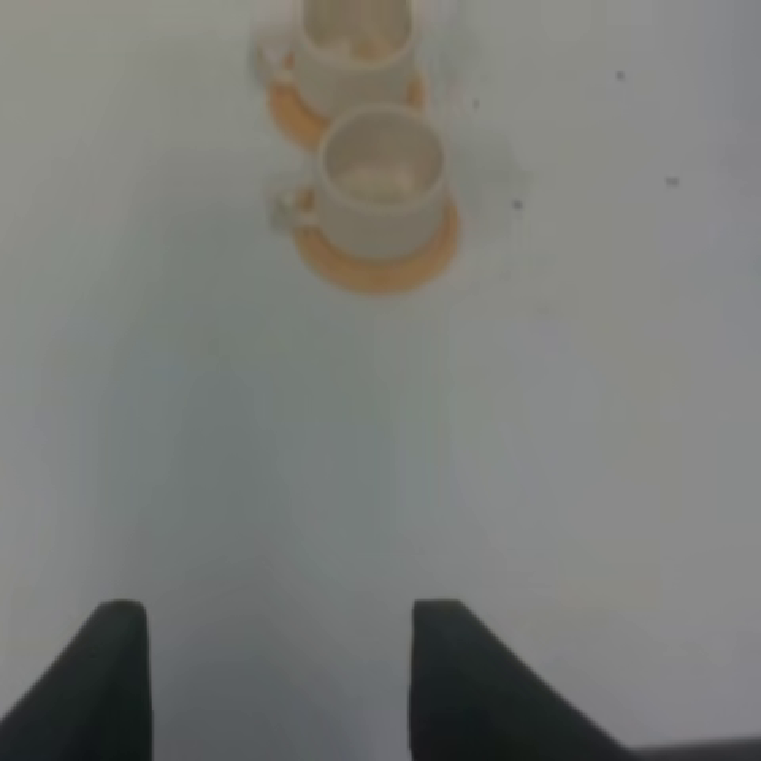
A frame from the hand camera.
**camera to the orange coaster at (374,278) distance pls
Measure in metres. Digits only.**
0.333

**camera to the handle at (273,40) distance pls
Measure in metres. Digits only.**
0.347

**Check whether the orange coaster at (374,278) lies right of the TCP. Write 1 for yes and 0 for no.**
1

